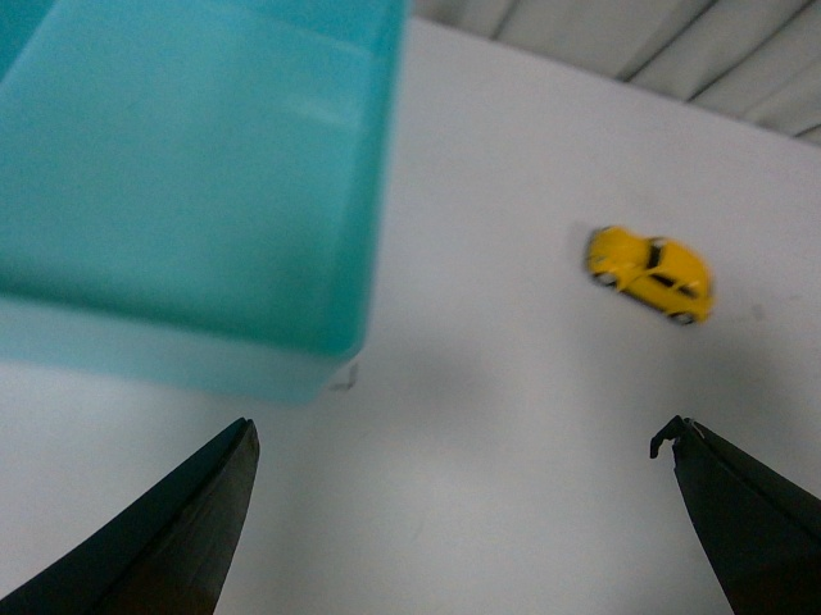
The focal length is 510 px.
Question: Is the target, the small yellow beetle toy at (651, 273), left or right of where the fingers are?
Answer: Right, no doubt.

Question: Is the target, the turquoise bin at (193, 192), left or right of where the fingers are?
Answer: Left, no doubt.

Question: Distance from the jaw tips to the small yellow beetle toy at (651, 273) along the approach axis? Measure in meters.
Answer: Still 0.261 meters.

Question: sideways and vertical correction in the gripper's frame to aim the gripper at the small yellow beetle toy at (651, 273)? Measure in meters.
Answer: It's 0.168 meters to the right and 0.091 meters down in the gripper's frame.

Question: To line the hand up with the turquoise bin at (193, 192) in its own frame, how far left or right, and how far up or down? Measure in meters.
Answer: To center the turquoise bin at (193, 192) on the tool axis, the gripper moves 0.148 meters to the left and 0.027 meters down.

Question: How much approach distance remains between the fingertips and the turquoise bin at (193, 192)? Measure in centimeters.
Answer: About 24.7 centimeters, forward only.

